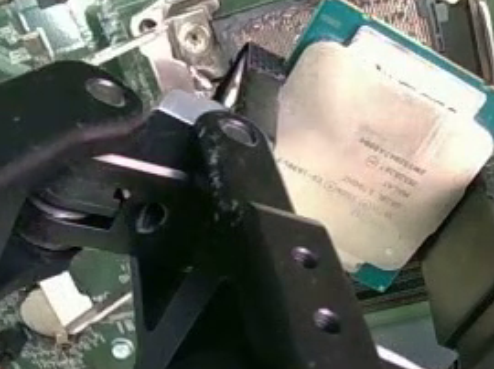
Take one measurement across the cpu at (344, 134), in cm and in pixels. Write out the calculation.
Actual size ~ 4.3 cm
Edges: (280, 96), (456, 201)
Size in pixels = sqrt((456 - 280)**2 + (201 - 96)**2) = 205 px
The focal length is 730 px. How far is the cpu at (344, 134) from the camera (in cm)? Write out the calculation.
Depth = focal length * actual size / size in pixels = 730 * 4.3 / 205 = 15.3 cm
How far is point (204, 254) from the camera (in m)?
0.100
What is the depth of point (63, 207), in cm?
10.6
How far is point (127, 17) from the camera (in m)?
0.198
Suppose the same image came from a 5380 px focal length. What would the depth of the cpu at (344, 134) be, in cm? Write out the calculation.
Depth = focal length * actual size / size in pixels = 5380 * 4.3 / 205 = 112.8 cm
